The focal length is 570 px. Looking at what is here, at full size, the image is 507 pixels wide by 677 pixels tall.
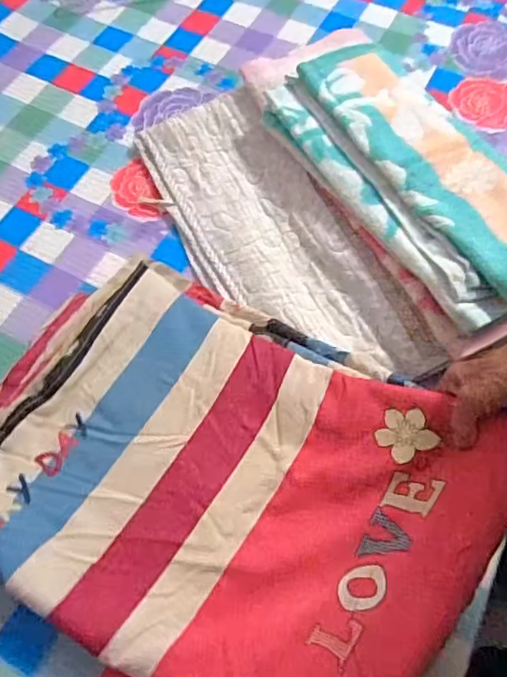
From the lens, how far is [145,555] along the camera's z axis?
1.736 feet

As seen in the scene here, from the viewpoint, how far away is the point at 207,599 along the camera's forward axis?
517 millimetres

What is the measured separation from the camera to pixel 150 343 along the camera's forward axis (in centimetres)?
62.9

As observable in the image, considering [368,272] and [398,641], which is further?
[368,272]

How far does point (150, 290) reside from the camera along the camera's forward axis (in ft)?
2.13

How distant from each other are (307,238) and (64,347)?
1.074 ft

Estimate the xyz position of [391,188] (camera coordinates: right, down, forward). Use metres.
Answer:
(0.158, -0.175, 0.674)

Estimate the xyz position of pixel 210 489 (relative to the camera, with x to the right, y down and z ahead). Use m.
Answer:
(-0.045, 0.150, 0.565)

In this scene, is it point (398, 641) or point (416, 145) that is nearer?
point (398, 641)

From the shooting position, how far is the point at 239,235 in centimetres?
72.0

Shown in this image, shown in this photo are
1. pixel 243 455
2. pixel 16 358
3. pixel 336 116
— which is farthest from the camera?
pixel 336 116

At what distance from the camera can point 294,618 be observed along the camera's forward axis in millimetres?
509

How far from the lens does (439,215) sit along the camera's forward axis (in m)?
0.64

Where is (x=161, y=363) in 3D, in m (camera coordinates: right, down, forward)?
(-0.104, 0.028, 0.621)

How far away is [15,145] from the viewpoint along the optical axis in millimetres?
791

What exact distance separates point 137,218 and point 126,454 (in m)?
0.33

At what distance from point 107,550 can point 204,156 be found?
1.701 ft

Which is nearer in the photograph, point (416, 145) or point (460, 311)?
point (460, 311)

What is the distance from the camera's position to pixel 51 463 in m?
0.57

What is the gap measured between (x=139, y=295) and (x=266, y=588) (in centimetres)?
33.4

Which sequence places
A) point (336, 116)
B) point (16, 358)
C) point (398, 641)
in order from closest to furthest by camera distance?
point (398, 641) → point (16, 358) → point (336, 116)

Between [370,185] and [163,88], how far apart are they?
1.284ft

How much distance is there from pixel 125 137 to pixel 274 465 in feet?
1.74
